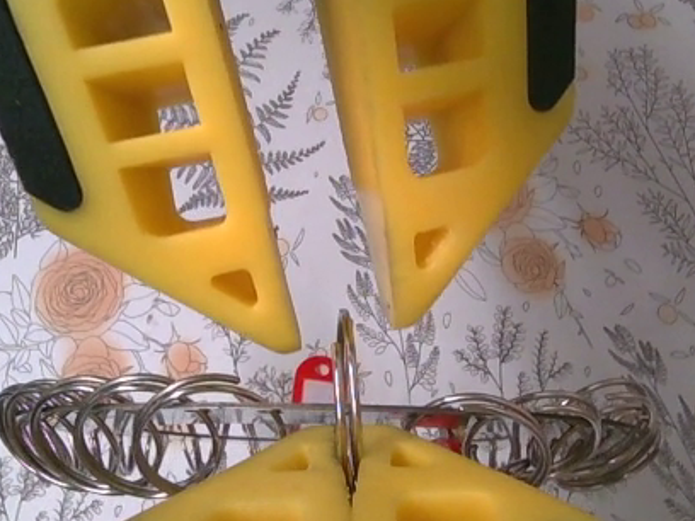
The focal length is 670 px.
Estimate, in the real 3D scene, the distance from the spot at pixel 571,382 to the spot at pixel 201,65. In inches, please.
10.1 in.
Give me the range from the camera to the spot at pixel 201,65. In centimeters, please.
7.4 cm.
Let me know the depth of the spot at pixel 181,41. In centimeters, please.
7.2 cm.
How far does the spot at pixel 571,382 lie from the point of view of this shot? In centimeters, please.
29.3 cm.
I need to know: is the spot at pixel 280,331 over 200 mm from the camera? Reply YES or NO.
NO.
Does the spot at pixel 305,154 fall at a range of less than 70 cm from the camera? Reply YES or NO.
YES.
